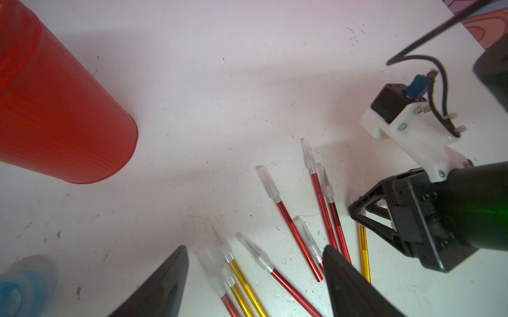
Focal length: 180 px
Which one, up or down in the camera frame, makes the tool point straight at the cap located at (262, 259)?
Move the hand down.
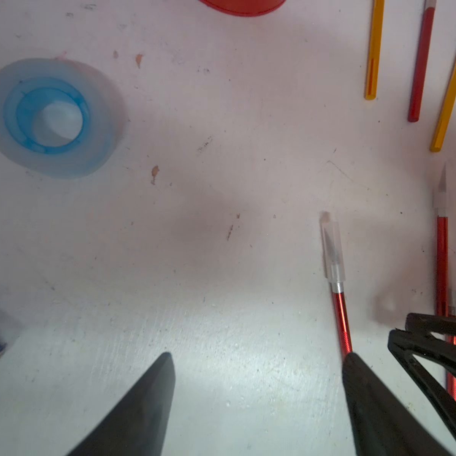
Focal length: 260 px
Which one, up or down in the camera frame, makes the tool point straight at the small blue tape roll?
Move the hand up.
